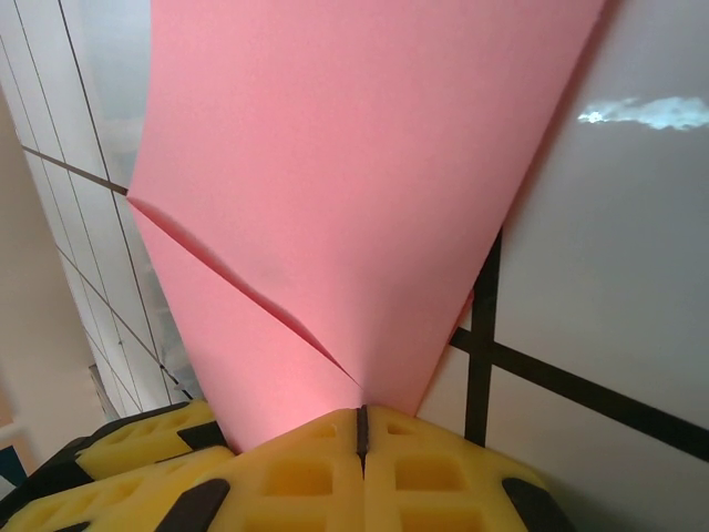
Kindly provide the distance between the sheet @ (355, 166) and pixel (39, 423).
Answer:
Roughly 721 millimeters
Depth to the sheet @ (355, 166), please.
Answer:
Roughly 72 millimeters
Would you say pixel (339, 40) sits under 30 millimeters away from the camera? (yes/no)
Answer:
No
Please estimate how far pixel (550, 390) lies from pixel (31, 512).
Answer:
Roughly 143 millimeters
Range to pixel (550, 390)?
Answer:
Roughly 59 millimeters
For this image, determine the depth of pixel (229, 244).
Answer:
Roughly 118 millimeters
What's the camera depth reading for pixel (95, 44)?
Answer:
Roughly 158 millimeters
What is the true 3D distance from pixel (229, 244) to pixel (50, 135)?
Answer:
Roughly 252 millimeters
